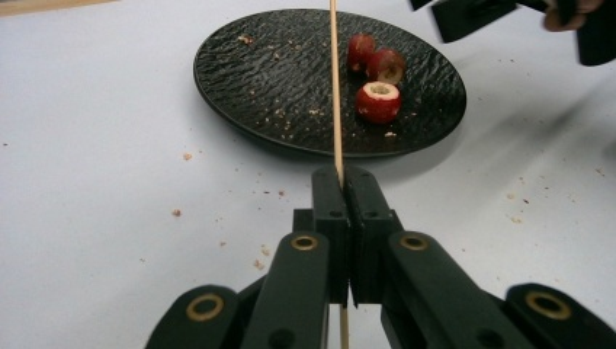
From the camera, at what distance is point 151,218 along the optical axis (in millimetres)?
166

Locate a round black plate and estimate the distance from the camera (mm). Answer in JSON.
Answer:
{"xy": [262, 71], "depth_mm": 252}

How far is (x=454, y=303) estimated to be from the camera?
5.2cm

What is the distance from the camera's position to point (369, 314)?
141 mm

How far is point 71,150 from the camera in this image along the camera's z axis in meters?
0.192

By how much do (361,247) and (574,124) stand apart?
290mm

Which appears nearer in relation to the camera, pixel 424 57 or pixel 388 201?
pixel 388 201

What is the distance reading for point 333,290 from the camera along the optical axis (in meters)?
0.078

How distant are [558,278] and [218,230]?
0.596ft

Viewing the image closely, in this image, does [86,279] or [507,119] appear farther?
[507,119]

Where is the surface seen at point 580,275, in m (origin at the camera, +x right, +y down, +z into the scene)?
(0.146, 0.054, 0.168)

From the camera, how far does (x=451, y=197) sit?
19.7 centimetres

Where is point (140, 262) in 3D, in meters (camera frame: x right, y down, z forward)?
(-0.081, 0.042, 0.150)

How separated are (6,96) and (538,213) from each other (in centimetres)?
36.4

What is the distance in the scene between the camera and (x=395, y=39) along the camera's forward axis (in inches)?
11.64

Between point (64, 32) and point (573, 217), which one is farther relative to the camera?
point (64, 32)

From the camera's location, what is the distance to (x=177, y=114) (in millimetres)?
224

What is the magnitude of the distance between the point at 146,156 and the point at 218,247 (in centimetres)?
8.2

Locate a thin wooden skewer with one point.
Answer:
[334,87]
